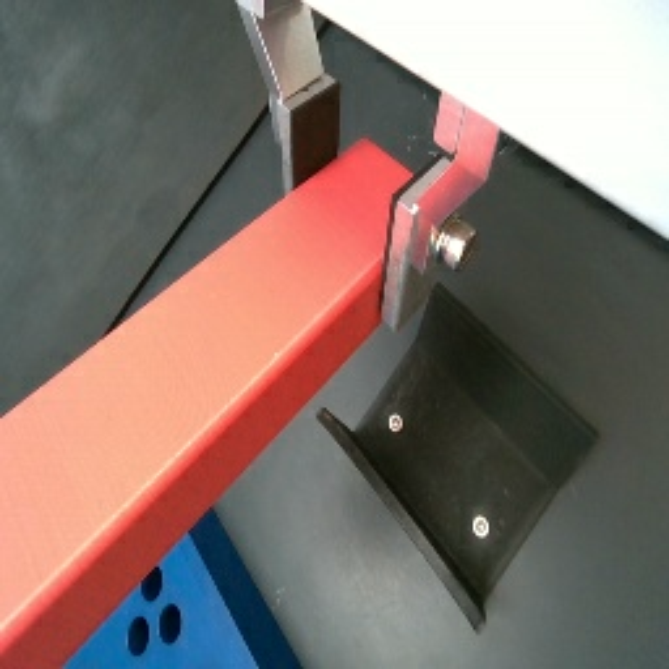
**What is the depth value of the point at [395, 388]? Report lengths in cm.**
30.7

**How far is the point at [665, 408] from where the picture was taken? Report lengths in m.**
0.254

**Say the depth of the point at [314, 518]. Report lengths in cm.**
31.0

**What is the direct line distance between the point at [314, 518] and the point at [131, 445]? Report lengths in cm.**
22.8

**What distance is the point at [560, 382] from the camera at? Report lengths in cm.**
27.7

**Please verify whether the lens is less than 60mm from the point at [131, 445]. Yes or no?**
no

